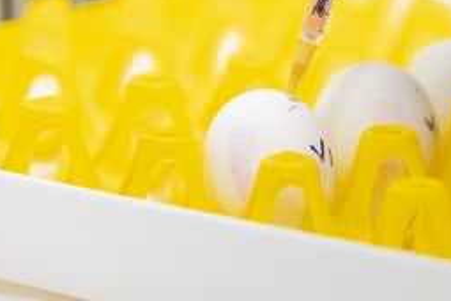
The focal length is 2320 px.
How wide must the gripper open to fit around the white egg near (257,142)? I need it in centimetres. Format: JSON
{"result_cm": 4.2}
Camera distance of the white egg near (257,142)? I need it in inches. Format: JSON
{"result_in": 27.3}
